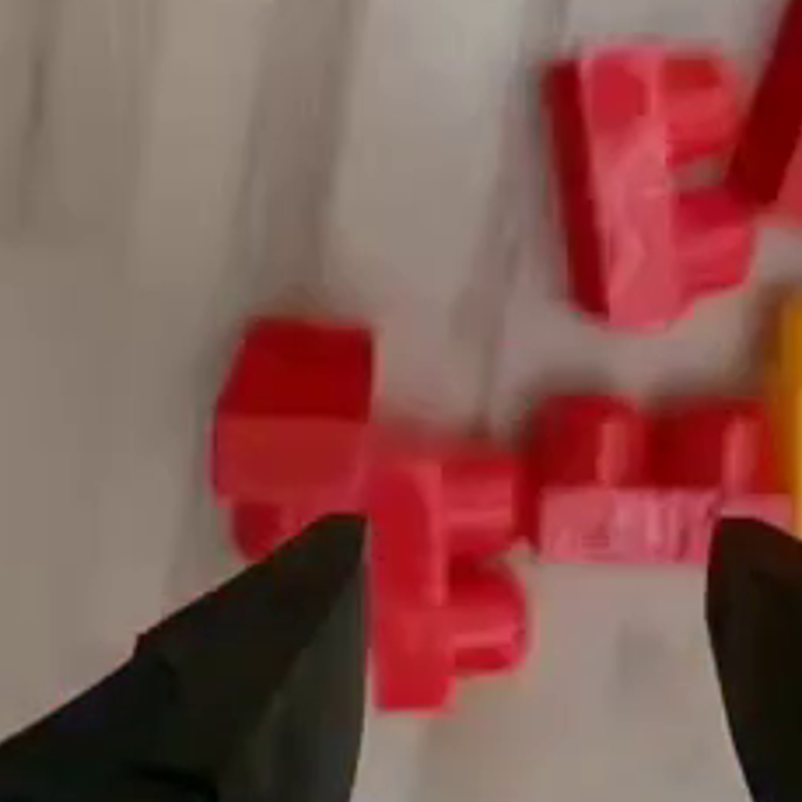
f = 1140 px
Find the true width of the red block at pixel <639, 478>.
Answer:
Around 4 cm.
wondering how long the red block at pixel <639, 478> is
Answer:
Around 6 cm.
